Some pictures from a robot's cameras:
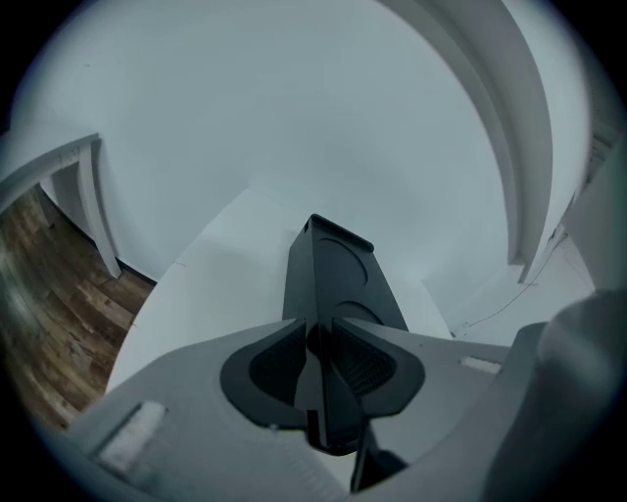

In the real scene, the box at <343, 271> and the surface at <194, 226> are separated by 39.5 centimetres, point to point.
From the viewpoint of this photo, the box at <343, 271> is 16.7 centimetres away.
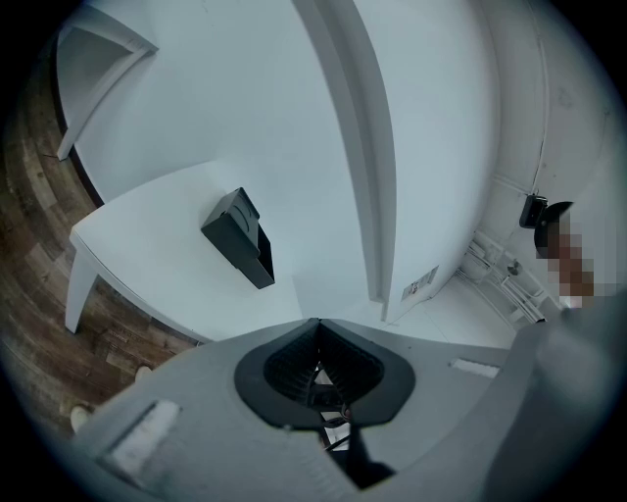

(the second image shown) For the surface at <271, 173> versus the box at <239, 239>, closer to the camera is the box at <239, 239>.
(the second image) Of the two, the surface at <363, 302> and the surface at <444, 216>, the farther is the surface at <363, 302>.
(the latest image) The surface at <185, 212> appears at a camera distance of 24.8 centimetres.
